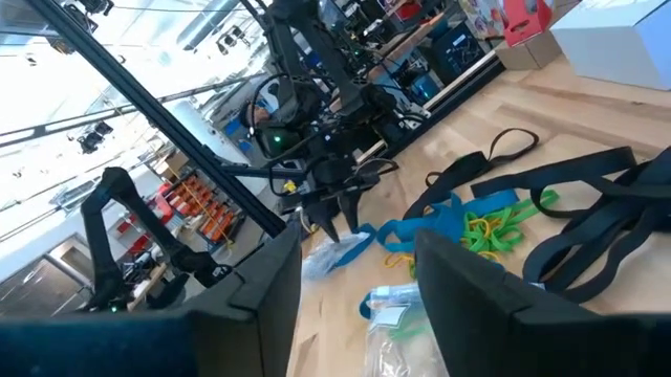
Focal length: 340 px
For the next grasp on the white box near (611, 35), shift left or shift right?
right

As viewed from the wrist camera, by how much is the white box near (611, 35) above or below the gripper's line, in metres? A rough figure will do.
up by 0.08

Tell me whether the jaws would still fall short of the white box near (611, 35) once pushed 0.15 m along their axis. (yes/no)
Yes.

